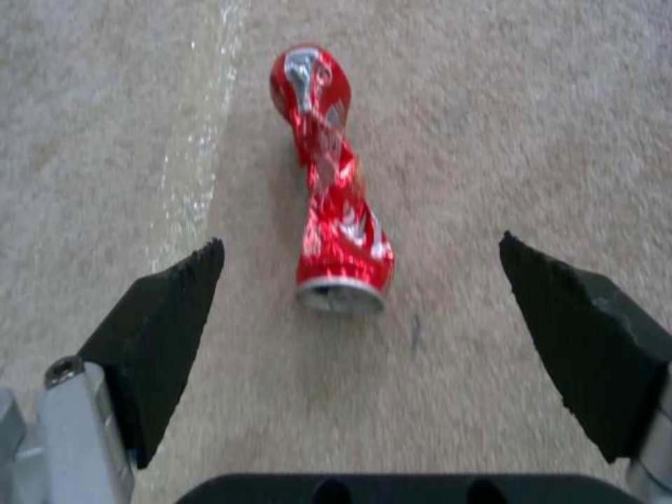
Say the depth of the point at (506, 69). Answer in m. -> 0.266 metres.
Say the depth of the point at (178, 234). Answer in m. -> 0.242 metres.
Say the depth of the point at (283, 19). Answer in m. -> 0.282 metres.
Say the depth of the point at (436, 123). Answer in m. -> 0.259 metres.
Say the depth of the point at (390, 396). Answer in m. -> 0.214 metres.
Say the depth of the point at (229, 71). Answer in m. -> 0.274 metres.
